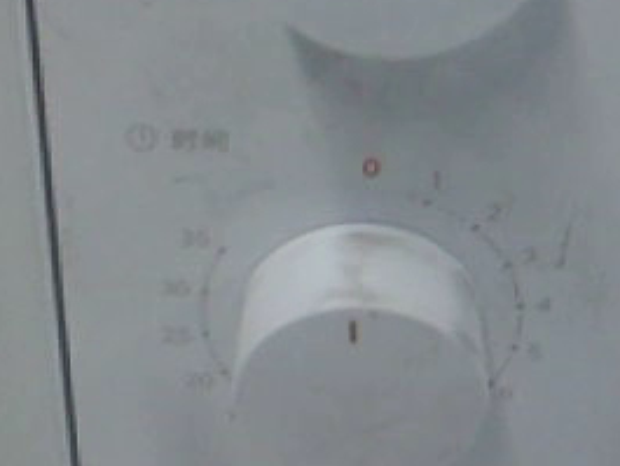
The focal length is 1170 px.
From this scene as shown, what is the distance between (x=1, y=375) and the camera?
0.19 m

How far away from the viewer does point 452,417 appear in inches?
6.67

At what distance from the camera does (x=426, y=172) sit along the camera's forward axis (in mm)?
164

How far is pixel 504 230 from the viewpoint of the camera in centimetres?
17.0

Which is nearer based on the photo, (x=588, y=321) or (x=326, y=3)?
(x=326, y=3)

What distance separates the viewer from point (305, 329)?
161mm

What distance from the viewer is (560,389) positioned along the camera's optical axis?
0.19 meters

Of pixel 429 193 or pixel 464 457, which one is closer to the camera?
pixel 429 193

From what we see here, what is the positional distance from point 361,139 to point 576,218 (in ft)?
0.11

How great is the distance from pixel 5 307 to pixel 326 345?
0.175 feet

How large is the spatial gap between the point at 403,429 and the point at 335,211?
3.2 centimetres

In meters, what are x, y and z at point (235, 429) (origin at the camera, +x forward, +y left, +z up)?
(0.196, 0.012, -0.032)

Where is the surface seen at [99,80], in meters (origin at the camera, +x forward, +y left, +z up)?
(0.158, 0.029, 0.021)

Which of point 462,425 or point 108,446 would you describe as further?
point 108,446

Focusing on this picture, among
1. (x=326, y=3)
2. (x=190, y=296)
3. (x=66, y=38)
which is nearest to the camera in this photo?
(x=326, y=3)

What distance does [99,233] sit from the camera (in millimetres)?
173

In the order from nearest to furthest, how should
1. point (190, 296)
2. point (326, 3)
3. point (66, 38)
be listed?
point (326, 3)
point (66, 38)
point (190, 296)

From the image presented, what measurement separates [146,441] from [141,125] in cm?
6.1

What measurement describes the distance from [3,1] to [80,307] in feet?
0.17

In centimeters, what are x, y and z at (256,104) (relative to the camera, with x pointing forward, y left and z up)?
(15.9, 0.7, 1.8)

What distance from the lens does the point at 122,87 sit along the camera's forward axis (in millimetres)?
158

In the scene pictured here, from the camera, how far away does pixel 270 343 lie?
0.533 ft
